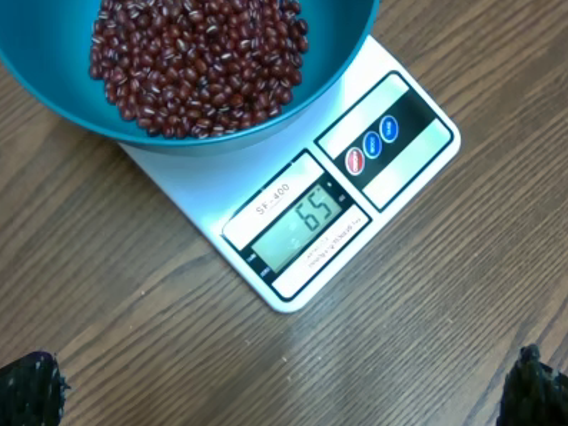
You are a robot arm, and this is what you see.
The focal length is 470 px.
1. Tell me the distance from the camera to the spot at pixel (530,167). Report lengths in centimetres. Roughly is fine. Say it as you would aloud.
twenty-nine centimetres
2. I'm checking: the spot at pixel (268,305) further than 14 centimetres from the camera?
yes
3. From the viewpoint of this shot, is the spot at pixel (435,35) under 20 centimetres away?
no
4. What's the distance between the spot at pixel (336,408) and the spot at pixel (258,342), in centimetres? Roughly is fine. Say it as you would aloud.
six centimetres
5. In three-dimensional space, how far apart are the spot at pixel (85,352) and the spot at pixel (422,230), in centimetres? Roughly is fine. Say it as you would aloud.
twenty centimetres
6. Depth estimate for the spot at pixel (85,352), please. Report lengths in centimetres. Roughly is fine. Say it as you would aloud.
twenty-five centimetres
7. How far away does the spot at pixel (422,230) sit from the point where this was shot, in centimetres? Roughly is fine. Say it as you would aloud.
twenty-eight centimetres
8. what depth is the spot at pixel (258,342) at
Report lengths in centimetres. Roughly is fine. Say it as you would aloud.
twenty-six centimetres
